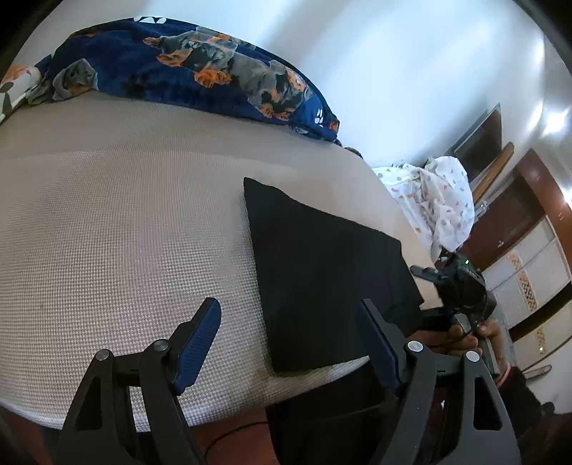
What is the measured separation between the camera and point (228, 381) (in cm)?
15.7

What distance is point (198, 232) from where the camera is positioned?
0.764ft

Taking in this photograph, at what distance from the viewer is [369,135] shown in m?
0.85

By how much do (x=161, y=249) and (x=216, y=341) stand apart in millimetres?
106

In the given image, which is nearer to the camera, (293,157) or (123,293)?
(123,293)

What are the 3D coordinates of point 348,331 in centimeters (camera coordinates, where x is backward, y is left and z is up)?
(-24.6, -7.6, -10.9)

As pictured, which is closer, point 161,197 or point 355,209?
point 161,197

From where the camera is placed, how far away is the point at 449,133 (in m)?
0.98

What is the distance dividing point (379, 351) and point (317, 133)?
65.4 cm

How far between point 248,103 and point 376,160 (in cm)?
82.9

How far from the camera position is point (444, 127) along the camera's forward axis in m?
0.92

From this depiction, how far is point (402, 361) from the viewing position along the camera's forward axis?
0.211 feet

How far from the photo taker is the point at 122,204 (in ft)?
0.64

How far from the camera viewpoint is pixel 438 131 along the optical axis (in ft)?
3.07

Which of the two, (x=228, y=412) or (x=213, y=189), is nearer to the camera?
(x=228, y=412)

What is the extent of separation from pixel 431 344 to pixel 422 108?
3.464ft

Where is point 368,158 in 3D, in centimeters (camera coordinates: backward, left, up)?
(-99.7, -41.4, 41.9)

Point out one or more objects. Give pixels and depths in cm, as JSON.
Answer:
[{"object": "beige waffle-weave mattress", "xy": [125, 222], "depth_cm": 18.8}]
